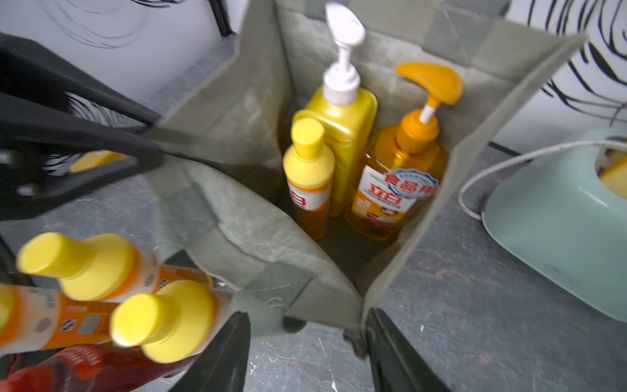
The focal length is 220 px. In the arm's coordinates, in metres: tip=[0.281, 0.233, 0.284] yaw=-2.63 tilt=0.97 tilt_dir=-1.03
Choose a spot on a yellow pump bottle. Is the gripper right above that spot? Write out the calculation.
Yellow pump bottle: at (403, 162)
Going straight down, the gripper lands at: (310, 321)
Gap right in the image: about 0.095 m
Gap up in the image: about 0.136 m
Image right, in the arm's axes = (cos(yaw), sin(yaw)) = (cos(-2.63), sin(-2.63)) = (-0.872, -0.490)
Image up, in the arm's axes = (-sin(yaw), cos(yaw)) = (0.490, -0.872)
Move = gap right * image right + gap up * image up = 0.095 * (-0.872, -0.490) + 0.136 * (0.490, -0.872) = (-0.016, -0.165) m
Target = tip + move = (0.281, 0.233) + (-0.016, -0.165) = (0.265, 0.068) m
Length of the move = sqrt((-0.016)^2 + (-0.165)^2) = 0.166 m
Lined up (within 0.02 m)? 0.166 >= 0.02, so no
